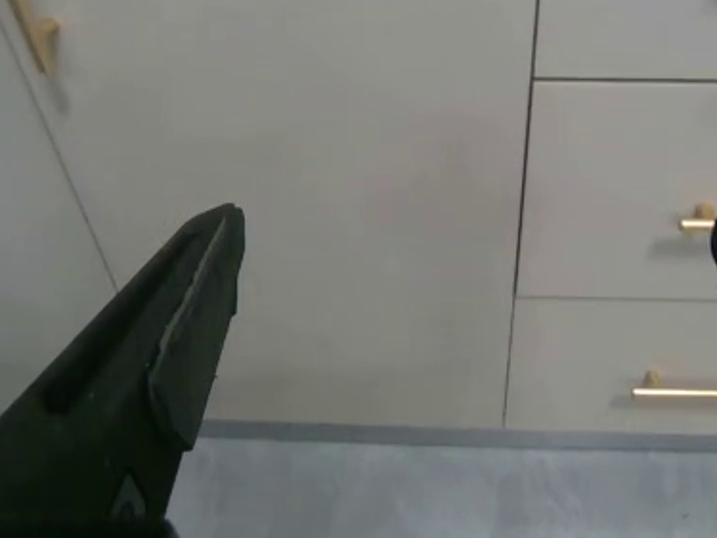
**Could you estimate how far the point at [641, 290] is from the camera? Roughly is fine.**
About 53 cm from the camera.

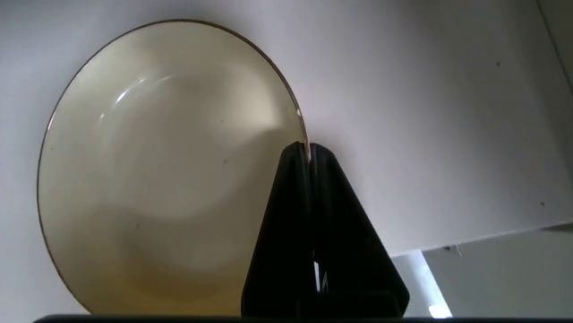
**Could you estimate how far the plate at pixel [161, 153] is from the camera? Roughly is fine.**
About 17 cm from the camera.

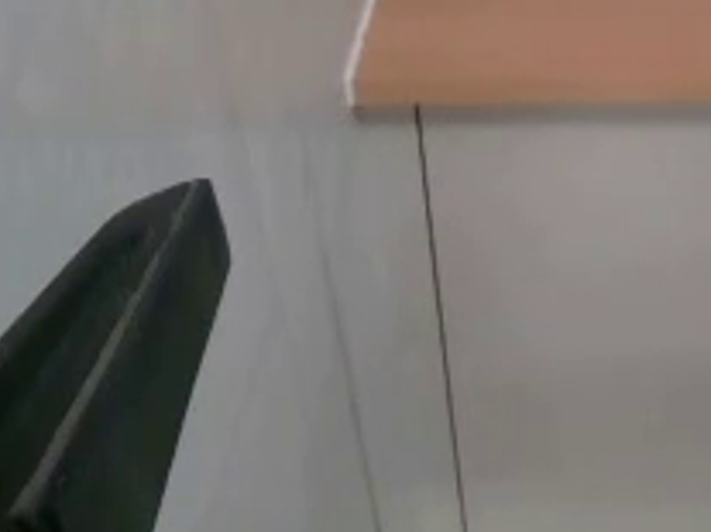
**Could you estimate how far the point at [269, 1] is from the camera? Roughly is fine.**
About 48 cm from the camera.

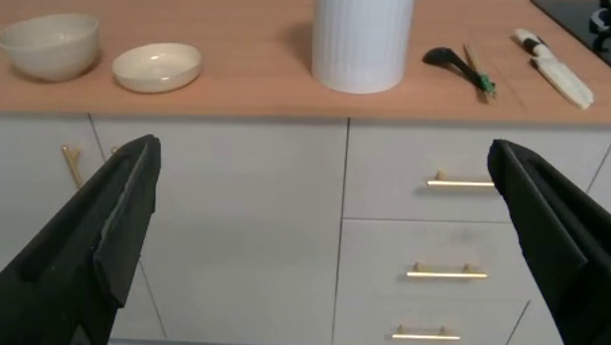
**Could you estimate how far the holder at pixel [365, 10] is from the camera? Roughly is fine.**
About 54 cm from the camera.

